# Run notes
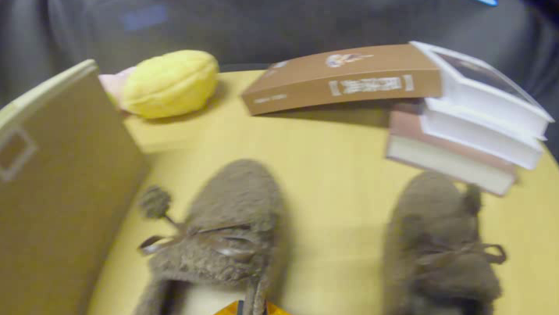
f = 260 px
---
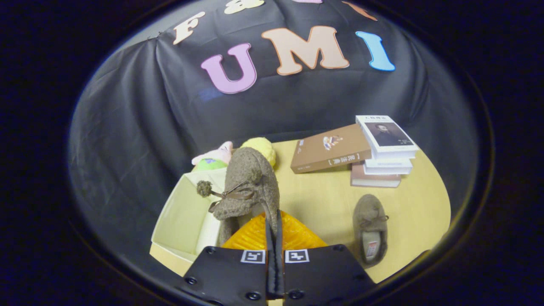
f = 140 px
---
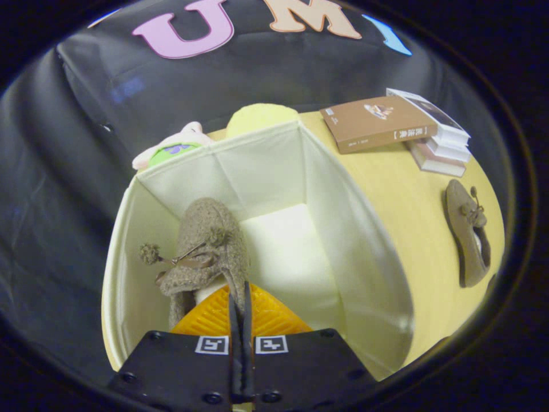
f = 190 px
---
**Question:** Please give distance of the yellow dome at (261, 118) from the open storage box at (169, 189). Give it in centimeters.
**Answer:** About 22.3 cm, straight-line.

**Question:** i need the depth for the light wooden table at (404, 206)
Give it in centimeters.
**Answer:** 28.8 cm, roughly.

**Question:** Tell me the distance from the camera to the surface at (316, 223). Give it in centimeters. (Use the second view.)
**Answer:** 32.0 cm or so.

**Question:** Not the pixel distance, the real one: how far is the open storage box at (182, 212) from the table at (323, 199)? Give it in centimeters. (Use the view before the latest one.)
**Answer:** Around 41.6 cm, point to point.

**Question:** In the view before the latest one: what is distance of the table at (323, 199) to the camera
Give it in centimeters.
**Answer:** 37.4 cm from the camera.

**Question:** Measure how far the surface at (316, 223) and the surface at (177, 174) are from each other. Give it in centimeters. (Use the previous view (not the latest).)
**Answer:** It's about 99.3 cm.

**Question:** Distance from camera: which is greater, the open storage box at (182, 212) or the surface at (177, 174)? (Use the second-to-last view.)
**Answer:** The surface at (177, 174), by depth.

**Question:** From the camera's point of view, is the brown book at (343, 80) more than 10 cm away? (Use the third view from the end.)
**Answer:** Yes.

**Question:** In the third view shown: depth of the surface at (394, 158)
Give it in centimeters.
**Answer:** The surface at (394, 158) sits about 35.1 cm away.

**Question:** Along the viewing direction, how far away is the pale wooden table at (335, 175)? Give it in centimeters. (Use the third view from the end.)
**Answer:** Roughly 27.0 cm from the viewpoint.

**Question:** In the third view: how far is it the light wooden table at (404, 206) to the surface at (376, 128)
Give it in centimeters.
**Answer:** It's about 18.6 cm.

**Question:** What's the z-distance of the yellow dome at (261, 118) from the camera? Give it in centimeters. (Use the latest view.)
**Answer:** It's 31.3 cm away.

